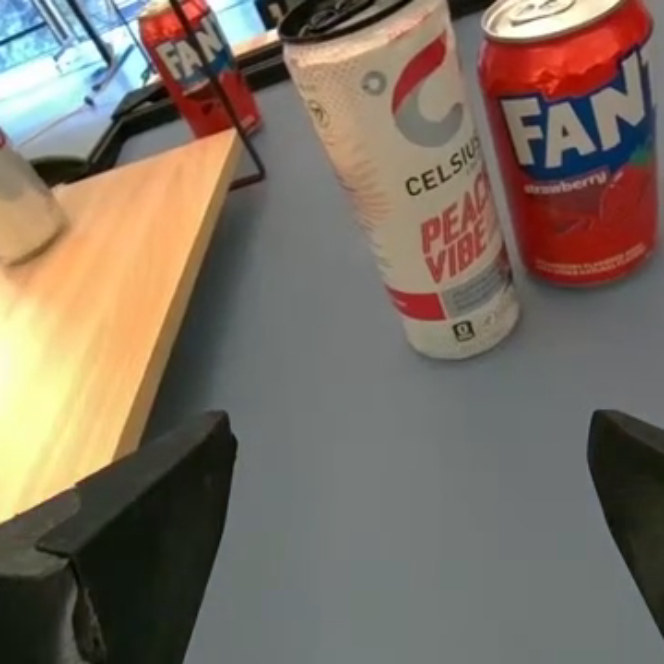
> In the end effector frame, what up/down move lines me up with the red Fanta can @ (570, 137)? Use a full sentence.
In the tool frame, the up-or-down offset from the tool line to the red Fanta can @ (570, 137) is 5.0 cm up.
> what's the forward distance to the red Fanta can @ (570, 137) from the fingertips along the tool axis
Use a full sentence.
Along the tool axis, the red Fanta can @ (570, 137) sits beyond the tool tip by 15.4 cm.
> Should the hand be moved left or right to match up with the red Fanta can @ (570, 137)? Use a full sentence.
With respect to the fingers, the red Fanta can @ (570, 137) is located on the right.
